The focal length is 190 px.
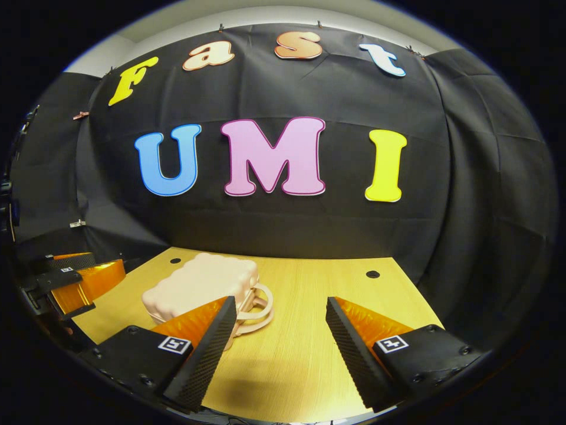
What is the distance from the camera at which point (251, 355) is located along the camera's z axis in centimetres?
30.9

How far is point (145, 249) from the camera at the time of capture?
2.591 feet

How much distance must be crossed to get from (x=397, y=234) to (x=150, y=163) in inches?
44.49

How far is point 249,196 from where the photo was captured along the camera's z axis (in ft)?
2.284

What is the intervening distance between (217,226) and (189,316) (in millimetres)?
703

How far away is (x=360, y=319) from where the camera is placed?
9.9 cm

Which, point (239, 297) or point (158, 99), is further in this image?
point (158, 99)

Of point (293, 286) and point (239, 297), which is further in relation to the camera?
point (293, 286)

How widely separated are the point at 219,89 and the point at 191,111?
0.148 meters

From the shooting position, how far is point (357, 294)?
544 millimetres

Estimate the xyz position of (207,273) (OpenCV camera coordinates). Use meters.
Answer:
(-0.198, 0.180, 0.443)

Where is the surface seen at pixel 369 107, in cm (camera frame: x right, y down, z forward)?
(33.1, -45.5, 56.0)

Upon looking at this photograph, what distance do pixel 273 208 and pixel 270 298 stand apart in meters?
0.386

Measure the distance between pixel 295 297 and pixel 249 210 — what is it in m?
0.400

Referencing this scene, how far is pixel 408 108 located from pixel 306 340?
0.988 meters

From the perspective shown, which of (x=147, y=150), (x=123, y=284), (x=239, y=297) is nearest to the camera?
(x=239, y=297)

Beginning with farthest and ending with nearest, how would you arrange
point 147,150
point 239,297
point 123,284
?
point 147,150 > point 123,284 > point 239,297

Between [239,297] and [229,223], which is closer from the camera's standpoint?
[239,297]

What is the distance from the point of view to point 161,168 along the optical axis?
0.650 meters

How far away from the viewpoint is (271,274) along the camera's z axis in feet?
2.290

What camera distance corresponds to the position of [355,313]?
108 mm

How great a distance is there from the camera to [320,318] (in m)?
0.446

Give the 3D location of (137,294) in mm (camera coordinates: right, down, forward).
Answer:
(-527, 333, 472)
